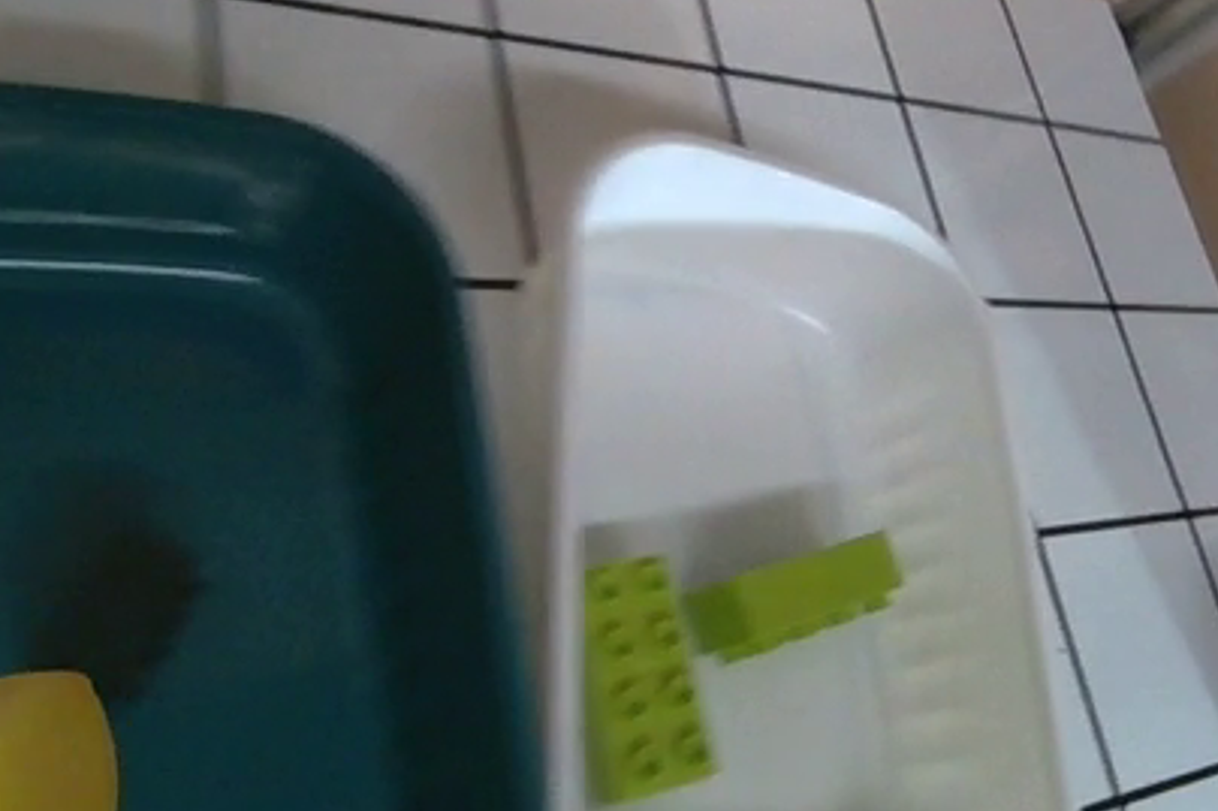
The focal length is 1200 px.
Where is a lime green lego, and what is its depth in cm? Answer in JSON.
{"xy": [652, 746], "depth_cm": 32.3}
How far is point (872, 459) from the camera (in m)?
0.428
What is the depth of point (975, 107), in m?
0.569
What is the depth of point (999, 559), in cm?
37.6
